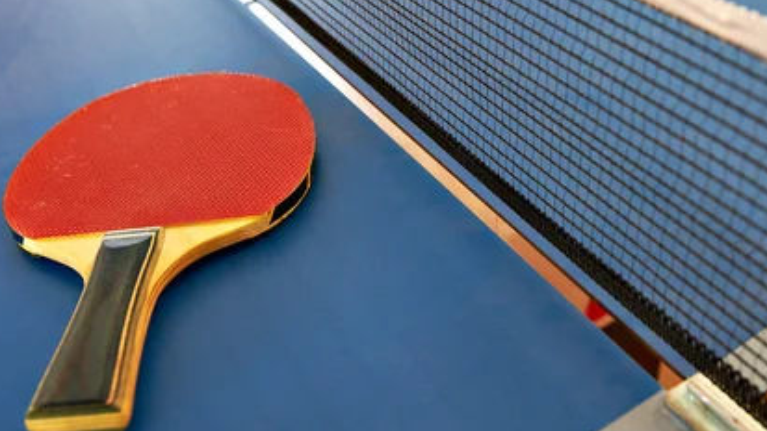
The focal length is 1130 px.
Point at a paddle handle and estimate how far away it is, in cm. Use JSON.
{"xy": [99, 348], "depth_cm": 45.4}
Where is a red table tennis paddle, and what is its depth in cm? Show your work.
Position in the image: (149, 218)
Endpoints: (26, 426), (238, 77)
Apparent size = √((238 - 26)² + (426 - 77)²) = 408 px
Actual size ≈ 19.0 cm
Depth = focal length · actual size / apparent size = 1130 · 19.0 / 408 = 52.6 cm
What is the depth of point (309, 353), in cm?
48.3
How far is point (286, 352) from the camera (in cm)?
48.4
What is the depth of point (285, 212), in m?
0.535
